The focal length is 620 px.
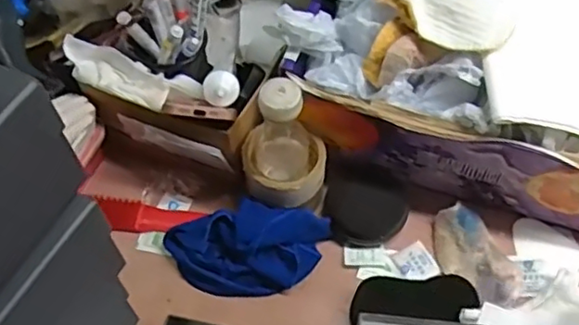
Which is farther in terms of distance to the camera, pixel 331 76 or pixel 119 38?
pixel 119 38

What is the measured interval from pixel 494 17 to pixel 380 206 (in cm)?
24.1

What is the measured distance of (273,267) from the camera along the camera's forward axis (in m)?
0.653

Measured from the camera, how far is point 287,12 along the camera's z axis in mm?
645

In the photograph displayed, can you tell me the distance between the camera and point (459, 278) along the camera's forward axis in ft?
2.098

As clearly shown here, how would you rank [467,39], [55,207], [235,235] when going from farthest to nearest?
[235,235] > [467,39] > [55,207]

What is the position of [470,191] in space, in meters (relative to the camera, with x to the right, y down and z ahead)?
(0.206, 0.033, 0.695)

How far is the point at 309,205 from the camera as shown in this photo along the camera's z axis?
0.713 metres

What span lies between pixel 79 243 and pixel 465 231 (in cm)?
41.6

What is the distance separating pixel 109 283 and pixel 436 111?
0.351 meters

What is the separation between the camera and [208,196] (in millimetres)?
737

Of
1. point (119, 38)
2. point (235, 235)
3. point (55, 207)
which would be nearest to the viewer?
point (55, 207)

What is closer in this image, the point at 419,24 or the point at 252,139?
the point at 419,24

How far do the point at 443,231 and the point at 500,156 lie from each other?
11.6 centimetres

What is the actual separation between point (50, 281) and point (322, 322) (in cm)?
31.1

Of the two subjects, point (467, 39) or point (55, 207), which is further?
point (467, 39)

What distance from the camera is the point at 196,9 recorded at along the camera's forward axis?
708 millimetres

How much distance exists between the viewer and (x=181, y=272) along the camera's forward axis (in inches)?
27.12

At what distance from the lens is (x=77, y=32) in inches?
29.87

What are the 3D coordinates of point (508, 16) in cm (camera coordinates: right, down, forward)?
(20.9, -14.0, 58.7)

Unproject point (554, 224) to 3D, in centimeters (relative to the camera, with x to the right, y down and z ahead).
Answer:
(29.9, 7.0, 68.1)

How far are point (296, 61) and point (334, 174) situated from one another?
145 mm

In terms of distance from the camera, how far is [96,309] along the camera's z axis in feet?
1.574
